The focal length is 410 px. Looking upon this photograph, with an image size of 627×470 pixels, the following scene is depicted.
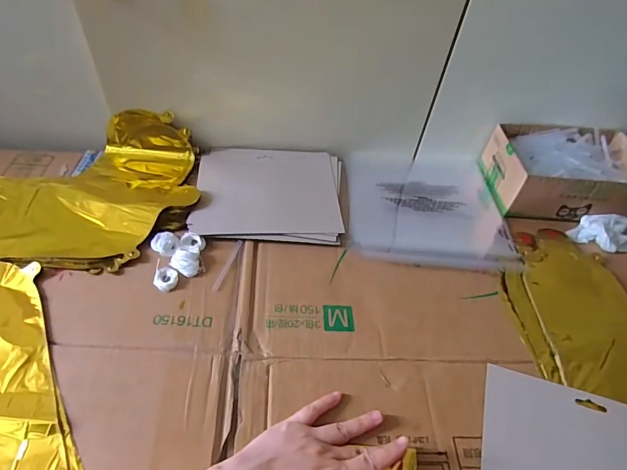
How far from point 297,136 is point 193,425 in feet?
1.542

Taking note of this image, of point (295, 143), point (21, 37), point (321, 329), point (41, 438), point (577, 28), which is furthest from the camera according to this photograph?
point (21, 37)

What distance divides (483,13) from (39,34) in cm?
113.8

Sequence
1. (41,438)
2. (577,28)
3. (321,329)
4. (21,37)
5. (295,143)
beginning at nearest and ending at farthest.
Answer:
(41,438), (321,329), (577,28), (295,143), (21,37)

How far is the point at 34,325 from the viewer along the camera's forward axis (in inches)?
15.89

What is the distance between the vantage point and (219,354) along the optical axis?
413 mm

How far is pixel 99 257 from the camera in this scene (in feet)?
1.560

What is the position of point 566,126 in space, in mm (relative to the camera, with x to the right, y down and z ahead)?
(370, -158, 640)

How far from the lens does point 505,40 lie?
57.4 centimetres

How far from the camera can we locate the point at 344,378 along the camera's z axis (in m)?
0.410

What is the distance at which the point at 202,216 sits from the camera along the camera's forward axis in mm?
530

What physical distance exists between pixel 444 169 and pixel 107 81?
523mm

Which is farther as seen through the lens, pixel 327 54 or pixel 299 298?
pixel 327 54

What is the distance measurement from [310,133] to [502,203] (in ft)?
1.004

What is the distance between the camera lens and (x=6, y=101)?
1.038 m

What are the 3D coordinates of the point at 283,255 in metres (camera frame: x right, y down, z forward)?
(-0.039, 0.027, 0.512)

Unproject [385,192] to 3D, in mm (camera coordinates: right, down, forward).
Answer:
(104, -61, 613)

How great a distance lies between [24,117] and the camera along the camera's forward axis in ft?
3.551

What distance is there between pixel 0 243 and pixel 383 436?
497mm

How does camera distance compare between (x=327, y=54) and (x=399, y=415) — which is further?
(x=327, y=54)

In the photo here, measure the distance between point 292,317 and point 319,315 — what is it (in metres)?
0.031

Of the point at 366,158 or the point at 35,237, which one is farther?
the point at 366,158

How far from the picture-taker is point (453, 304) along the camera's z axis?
487 mm
